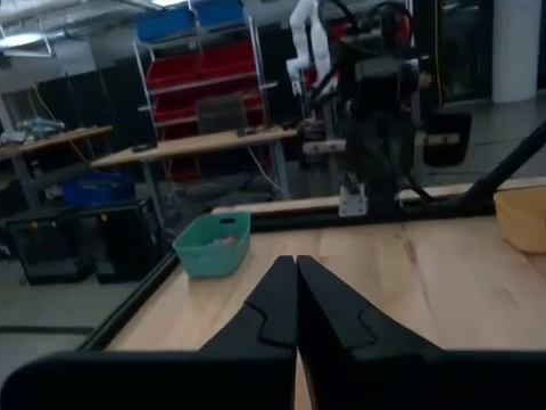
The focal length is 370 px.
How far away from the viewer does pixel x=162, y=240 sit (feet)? about 8.7 ft
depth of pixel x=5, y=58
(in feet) about 14.3 ft
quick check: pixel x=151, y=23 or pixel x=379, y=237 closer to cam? pixel x=379, y=237
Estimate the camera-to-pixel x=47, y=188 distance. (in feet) about 10.8 ft
